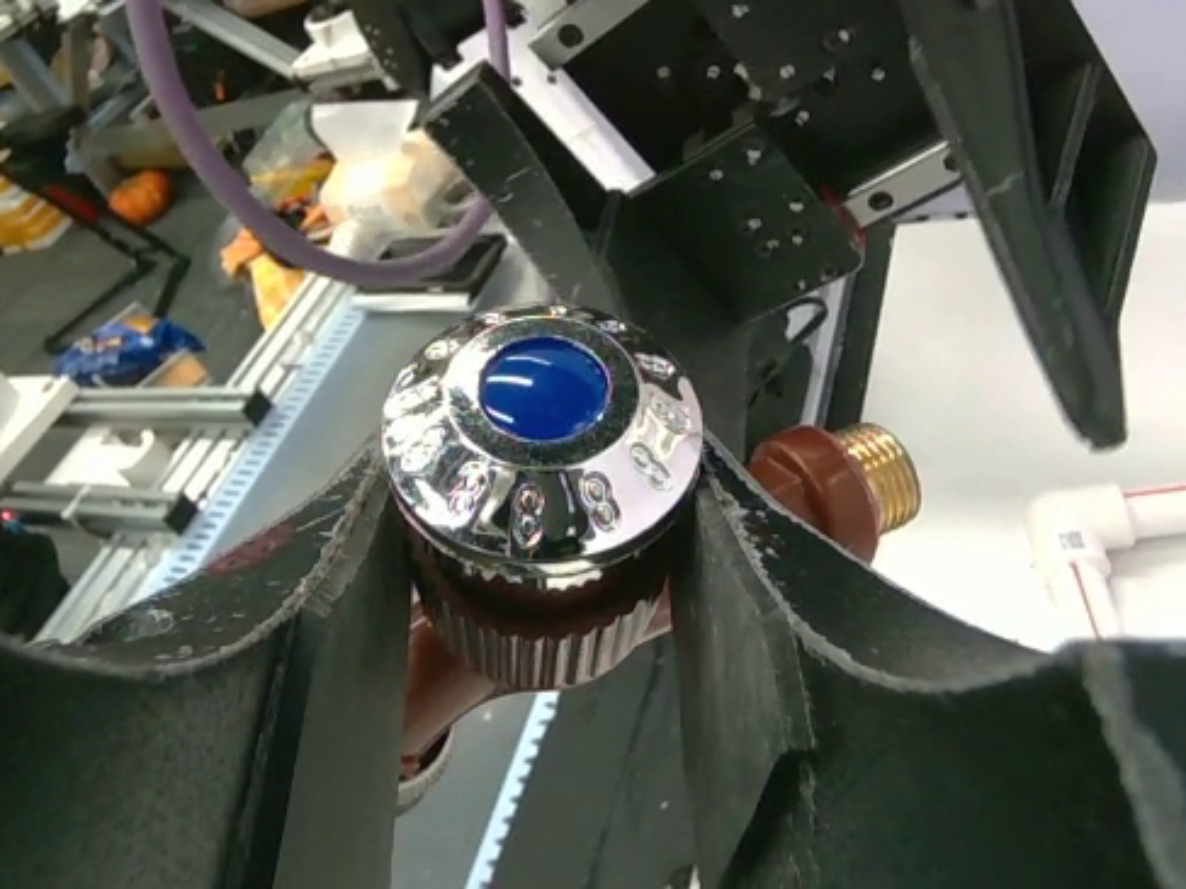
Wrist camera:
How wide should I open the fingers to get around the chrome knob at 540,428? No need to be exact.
Approximately 4 cm.
